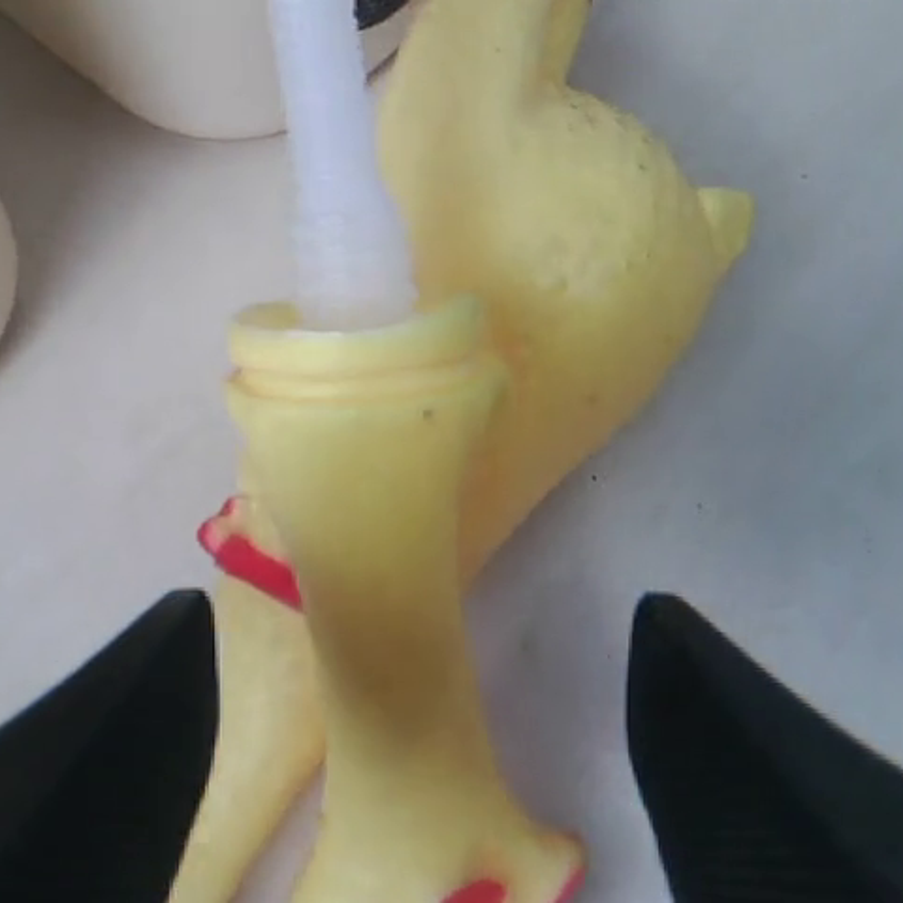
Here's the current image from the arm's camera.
Of the two ends of the x-interval covering the white rod seen at (337, 264) and the rubber chicken seen at (552, 211), which, left or right, is set by the rubber chicken seen at (552, 211)?
right
Turn the picture a full 360 degrees. Is the white rod seen at (337, 264) now to the left or right of the rubber chicken seen at (552, 211)?
left
